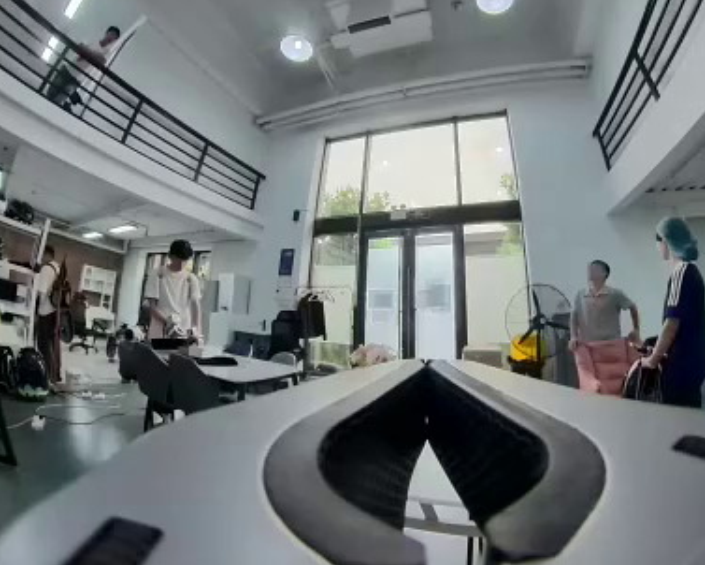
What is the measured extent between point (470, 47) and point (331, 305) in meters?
5.164

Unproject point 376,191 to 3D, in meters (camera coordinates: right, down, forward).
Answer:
(0.378, -1.545, 4.685)

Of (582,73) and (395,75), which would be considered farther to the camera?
(395,75)

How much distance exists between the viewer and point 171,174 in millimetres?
3616

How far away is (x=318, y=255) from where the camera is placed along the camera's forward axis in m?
5.040

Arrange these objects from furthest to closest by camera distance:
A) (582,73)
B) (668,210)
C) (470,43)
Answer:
(470,43), (582,73), (668,210)

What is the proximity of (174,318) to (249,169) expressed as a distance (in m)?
3.626

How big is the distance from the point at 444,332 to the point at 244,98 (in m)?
5.384

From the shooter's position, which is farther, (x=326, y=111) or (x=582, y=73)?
(x=326, y=111)

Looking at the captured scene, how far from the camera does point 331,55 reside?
427.1 cm

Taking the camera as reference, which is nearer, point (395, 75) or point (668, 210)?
point (668, 210)

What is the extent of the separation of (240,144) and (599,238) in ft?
20.201

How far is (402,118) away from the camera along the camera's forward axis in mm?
4398

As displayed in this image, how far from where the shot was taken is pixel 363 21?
2664mm

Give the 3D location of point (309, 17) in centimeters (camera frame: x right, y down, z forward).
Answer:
(-102.9, -432.8, 359.4)

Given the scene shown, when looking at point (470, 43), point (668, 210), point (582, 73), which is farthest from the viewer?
point (470, 43)

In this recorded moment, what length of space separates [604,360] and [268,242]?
5.148 metres

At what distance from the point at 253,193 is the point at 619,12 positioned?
21.274ft

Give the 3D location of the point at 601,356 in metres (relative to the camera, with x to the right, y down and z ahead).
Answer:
(2.023, 0.752, 1.829)

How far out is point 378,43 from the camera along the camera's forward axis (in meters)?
3.373

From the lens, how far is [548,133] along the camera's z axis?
124.18 inches

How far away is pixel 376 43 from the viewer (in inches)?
132.50

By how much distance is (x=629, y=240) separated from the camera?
8.354 feet
